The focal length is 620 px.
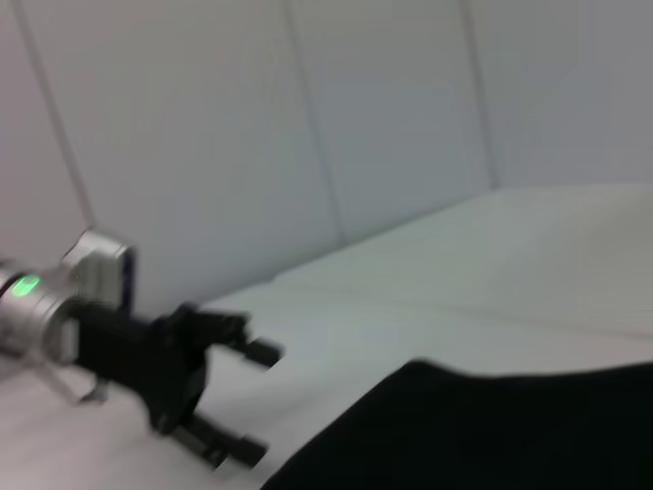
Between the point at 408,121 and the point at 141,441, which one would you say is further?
the point at 408,121

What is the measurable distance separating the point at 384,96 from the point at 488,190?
12.74 inches

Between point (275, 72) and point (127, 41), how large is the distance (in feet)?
0.765

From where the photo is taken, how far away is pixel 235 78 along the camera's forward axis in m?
0.954

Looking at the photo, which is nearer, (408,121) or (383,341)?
(383,341)

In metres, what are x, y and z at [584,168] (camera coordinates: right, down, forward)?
(0.458, -0.142, 1.134)

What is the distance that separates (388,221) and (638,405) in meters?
0.764

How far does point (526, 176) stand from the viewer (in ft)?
4.049

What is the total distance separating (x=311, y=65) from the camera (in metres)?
1.028

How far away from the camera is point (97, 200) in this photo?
854 mm

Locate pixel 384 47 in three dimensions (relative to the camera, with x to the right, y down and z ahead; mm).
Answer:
(92, -356, 1108)

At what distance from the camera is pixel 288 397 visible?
0.527 meters

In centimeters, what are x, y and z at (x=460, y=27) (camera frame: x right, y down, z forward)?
(24.8, -42.6, 120.6)

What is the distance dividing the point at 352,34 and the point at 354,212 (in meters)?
0.306

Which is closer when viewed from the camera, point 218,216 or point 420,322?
point 420,322

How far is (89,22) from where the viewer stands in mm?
833

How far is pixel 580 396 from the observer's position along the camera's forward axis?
427 millimetres

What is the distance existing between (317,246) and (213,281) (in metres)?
0.196

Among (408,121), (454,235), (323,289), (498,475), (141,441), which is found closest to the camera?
(498,475)

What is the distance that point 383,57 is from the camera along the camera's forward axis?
1.108m

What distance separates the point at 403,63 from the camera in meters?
1.135

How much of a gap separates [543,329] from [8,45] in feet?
2.346

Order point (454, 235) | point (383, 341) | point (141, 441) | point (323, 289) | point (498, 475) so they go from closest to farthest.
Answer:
point (498, 475) < point (141, 441) < point (383, 341) < point (323, 289) < point (454, 235)
